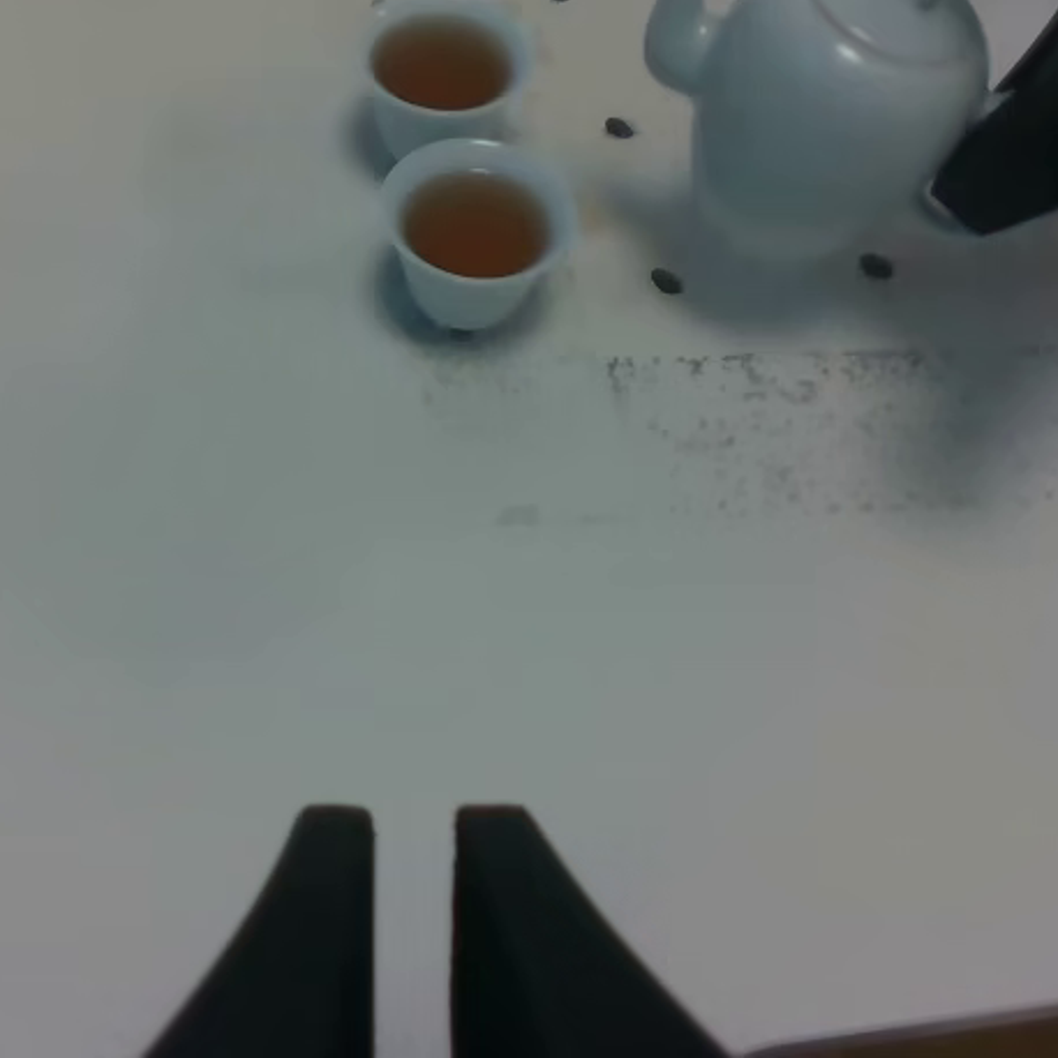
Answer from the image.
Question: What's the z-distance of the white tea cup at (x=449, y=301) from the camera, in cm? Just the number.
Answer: 40.9

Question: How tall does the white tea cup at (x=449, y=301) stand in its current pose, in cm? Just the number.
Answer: 3.5

